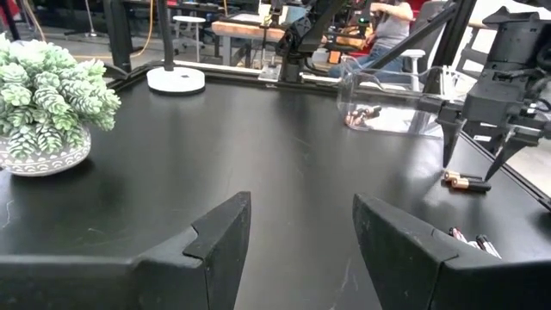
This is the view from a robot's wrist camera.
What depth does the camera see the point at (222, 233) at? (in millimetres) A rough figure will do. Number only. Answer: 71
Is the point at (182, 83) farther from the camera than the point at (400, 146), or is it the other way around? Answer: point at (182, 83)
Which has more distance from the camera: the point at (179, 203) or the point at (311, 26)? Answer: point at (311, 26)
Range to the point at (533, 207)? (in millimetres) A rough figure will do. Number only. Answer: 441
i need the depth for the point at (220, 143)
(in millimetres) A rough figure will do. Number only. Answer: 545
